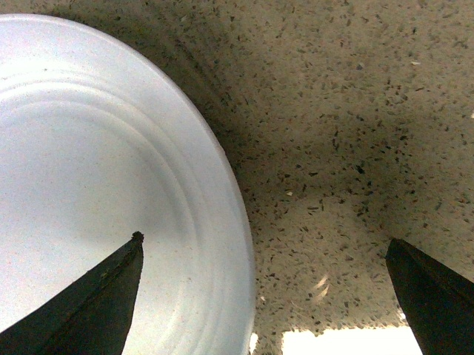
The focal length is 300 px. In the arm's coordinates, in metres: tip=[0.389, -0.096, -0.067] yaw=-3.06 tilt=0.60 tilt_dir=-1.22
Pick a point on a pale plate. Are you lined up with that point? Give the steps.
Pale plate: pixel (97, 170)
Going straight down, the gripper lands at: (266, 236)
Error right in the picture ≈ -0.077 m
Error up in the picture ≈ 0.028 m
Picture right, in the arm's axes = (cos(yaw), sin(yaw)) = (cos(-3.06), sin(-3.06)) = (-0.997, -0.082)
Picture up, in the arm's axes = (-sin(yaw), cos(yaw)) = (0.082, -0.997)
Move = error right × picture right + error up × picture up = -0.077 × (-0.997, -0.082) + 0.028 × (0.082, -0.997) = (0.079, -0.022) m
Target = tip + move = (0.389, -0.096) + (0.079, -0.022) = (0.468, -0.118) m
Length of the move = √(0.079² + (-0.022)²) = 0.082 m
Lined up (within 0.02 m)? 0.082 ≥ 0.02, so no
